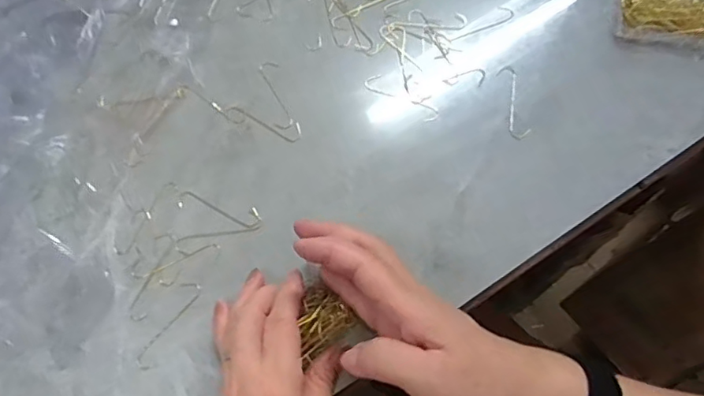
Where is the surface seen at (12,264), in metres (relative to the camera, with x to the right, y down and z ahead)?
(-0.249, 0.048, 0.399)

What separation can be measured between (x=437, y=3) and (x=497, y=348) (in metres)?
0.295

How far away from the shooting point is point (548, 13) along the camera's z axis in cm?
45.6

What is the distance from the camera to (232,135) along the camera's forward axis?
0.427m

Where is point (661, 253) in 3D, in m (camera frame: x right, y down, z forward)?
(0.325, 0.058, 0.592)

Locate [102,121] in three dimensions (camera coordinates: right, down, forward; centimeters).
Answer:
(-20.0, -6.1, 43.6)

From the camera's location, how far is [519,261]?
0.375 metres

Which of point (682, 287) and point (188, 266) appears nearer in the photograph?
point (188, 266)

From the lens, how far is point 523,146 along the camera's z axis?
0.415 metres

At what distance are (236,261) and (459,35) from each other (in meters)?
0.254

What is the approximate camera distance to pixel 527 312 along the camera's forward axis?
3.772 feet

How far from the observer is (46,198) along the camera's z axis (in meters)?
0.416

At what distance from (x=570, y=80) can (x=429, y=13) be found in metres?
0.127

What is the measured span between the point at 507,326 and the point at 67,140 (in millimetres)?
453

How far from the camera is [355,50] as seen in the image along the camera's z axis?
454 millimetres

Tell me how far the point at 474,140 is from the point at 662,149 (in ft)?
0.442

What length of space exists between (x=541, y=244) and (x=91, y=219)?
12.78 inches

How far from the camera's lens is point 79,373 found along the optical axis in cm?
36.8

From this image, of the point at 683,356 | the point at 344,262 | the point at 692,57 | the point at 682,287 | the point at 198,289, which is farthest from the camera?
the point at 683,356

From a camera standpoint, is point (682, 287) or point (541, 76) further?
point (682, 287)

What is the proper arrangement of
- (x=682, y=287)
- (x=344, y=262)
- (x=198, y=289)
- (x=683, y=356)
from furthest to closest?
1. (x=683, y=356)
2. (x=682, y=287)
3. (x=198, y=289)
4. (x=344, y=262)

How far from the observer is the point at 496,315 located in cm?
58.5
